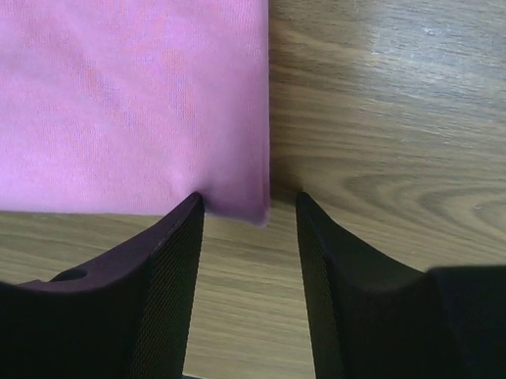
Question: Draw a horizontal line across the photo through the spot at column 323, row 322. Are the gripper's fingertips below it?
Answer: no

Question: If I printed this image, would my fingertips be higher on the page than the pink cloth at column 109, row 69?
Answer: no

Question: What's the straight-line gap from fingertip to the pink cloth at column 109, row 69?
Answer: 0.069 metres

